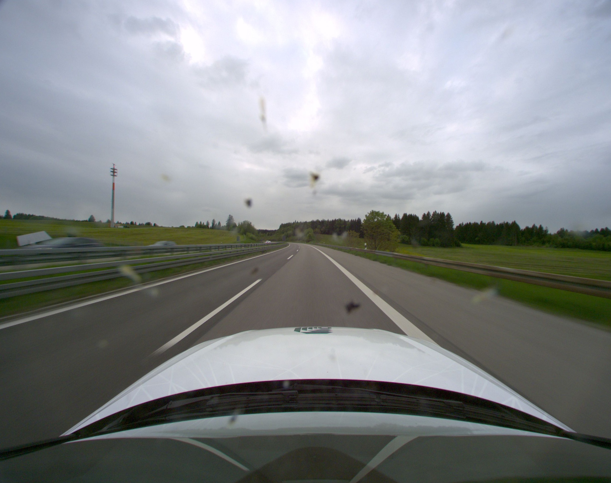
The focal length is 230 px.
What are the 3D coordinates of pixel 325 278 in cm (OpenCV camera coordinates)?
(63, 153, 919)

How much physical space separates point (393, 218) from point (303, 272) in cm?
3287

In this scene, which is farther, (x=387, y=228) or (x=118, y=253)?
(x=387, y=228)

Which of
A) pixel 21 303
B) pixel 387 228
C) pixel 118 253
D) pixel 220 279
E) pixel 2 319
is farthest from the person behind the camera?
pixel 387 228

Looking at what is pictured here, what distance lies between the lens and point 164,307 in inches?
212

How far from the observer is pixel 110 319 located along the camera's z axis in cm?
466

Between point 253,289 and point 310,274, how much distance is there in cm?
344

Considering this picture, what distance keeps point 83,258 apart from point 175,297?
6744mm

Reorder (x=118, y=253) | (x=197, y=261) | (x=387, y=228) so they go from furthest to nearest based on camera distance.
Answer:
(x=387, y=228) > (x=197, y=261) > (x=118, y=253)

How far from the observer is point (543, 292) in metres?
5.45

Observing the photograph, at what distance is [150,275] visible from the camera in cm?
934

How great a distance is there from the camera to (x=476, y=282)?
7.24 m

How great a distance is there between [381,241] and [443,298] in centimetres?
3624

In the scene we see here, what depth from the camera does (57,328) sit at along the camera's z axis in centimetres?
424

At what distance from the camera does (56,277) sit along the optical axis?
607cm

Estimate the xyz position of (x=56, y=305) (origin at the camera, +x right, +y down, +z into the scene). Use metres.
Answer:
(-6.38, 1.62, 5.76)

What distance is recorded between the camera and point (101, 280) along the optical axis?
763 cm

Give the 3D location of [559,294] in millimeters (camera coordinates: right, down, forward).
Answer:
(5491, 1185, 5027)

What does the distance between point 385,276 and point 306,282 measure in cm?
334

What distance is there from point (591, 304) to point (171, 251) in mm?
18282

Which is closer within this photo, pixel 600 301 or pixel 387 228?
pixel 600 301

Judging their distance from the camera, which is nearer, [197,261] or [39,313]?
[39,313]

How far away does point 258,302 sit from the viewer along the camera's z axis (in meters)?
5.76
